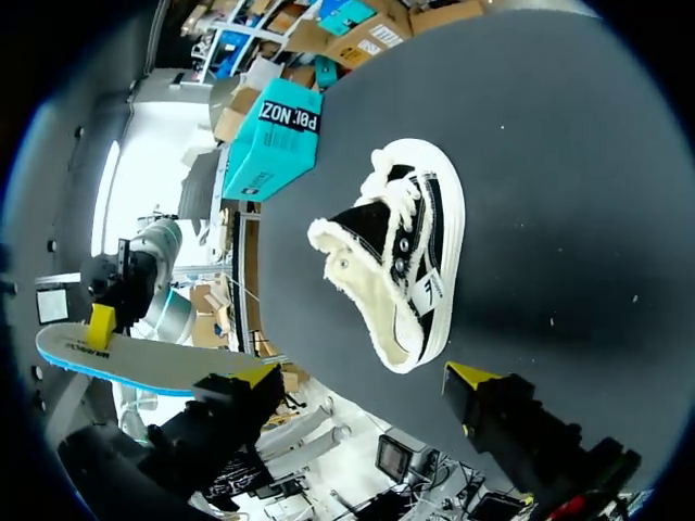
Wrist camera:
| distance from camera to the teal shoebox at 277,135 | 37.5 cm. |
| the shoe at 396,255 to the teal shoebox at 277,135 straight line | 38.9 cm. |
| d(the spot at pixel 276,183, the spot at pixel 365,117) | 30.7 cm. |
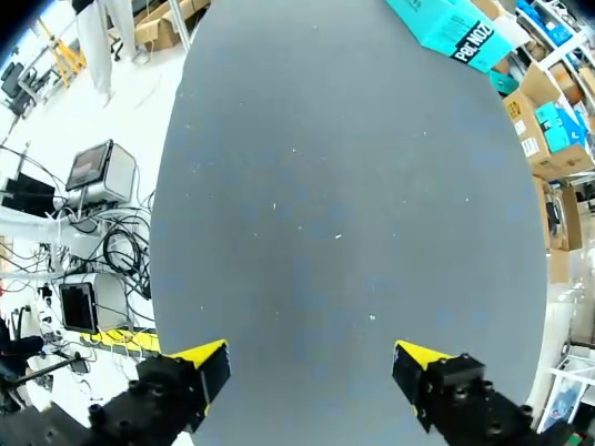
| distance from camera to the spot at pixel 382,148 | 27.8 cm. |
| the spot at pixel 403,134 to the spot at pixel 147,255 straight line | 98.3 cm. |
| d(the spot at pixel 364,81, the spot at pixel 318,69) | 7.3 cm. |
